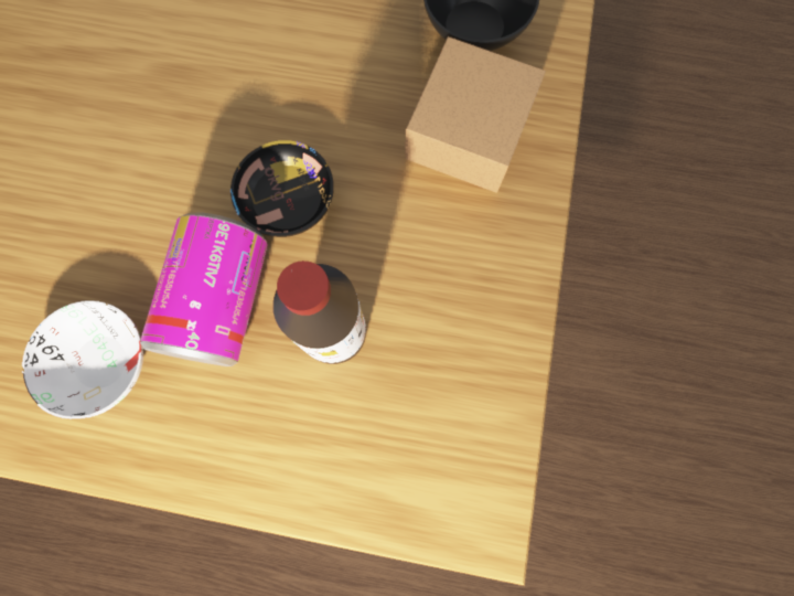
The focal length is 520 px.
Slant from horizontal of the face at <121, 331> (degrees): 34
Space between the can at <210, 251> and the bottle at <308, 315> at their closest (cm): 3.7
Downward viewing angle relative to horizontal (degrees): 76
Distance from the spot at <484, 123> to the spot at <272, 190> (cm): 19.8
